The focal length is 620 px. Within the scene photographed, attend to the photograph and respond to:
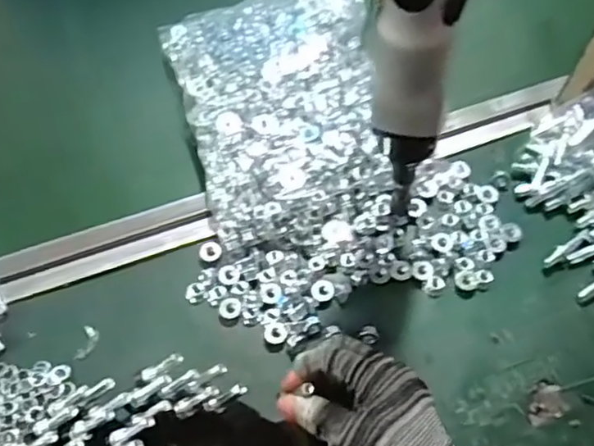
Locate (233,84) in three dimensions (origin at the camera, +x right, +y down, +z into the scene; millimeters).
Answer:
(-54, -116, 544)

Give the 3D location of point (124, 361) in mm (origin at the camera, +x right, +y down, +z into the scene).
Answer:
(-129, 106, 463)

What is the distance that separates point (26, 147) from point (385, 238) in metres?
0.38

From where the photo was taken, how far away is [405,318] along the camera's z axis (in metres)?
0.48

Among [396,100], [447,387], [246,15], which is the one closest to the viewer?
[396,100]

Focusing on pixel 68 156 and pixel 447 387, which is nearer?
pixel 447 387

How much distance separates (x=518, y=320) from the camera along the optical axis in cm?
47.6

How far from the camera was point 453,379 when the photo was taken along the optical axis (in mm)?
458

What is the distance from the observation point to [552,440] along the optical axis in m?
0.43

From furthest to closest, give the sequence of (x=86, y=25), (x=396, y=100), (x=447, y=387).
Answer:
(x=86, y=25), (x=447, y=387), (x=396, y=100)

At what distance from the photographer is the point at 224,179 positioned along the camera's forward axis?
499 mm

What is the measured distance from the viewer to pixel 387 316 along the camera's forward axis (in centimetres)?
47.7

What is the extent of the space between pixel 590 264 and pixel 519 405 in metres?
0.13

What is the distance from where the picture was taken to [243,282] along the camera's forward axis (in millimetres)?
484

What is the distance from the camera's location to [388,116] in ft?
1.26

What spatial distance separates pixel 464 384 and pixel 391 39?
0.25 meters

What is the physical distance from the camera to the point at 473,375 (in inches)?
18.03

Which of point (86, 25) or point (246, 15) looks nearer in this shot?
point (246, 15)

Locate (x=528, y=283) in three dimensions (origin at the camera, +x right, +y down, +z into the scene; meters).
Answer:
(0.185, 0.049, 0.494)

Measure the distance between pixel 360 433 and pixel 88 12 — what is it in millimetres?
577

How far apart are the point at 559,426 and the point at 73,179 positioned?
0.47 metres

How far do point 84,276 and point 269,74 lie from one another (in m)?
0.23

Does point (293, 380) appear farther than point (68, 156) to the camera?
No
